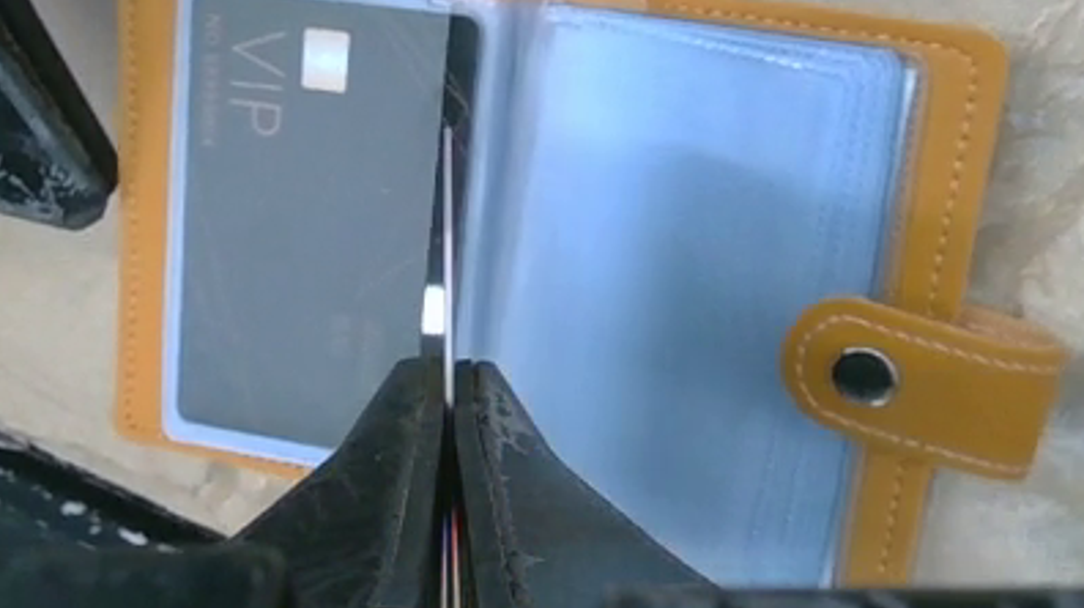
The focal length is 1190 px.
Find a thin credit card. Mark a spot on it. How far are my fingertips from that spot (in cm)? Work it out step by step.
Where the fingertips would meet: at (452, 399), depth ≈ 14.8 cm
Thin credit card: at (321, 89), depth ≈ 21.5 cm
Ahead = object depth − fingertip depth = 21.5 − 14.8 = 6.7 cm
Right of the fingertips ≈ -2.5 cm
Down from the fingertips ≈ -4.4 cm
Total distance = √(ahead² + right² + down²) = √(6.7² + (-2.5)² + (-4.4)²) = 8.4 cm
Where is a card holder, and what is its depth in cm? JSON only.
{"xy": [732, 146], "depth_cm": 19.3}
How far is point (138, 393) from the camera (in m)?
0.238
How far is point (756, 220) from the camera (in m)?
0.194
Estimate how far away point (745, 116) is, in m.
0.192
